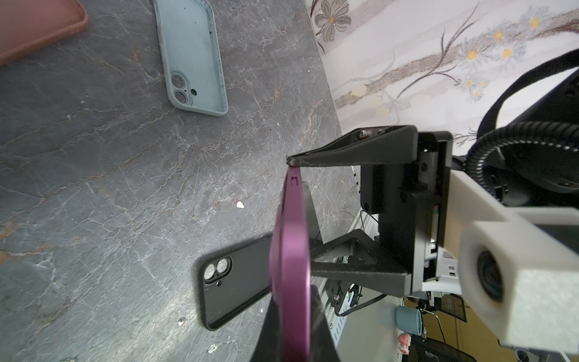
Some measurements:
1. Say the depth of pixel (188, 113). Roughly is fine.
Depth: 25 centimeters.
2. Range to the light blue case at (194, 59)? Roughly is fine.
About 26 centimeters.
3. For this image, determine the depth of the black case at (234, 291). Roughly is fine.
Depth: 26 centimeters.
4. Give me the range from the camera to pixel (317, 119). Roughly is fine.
50 centimeters or so.
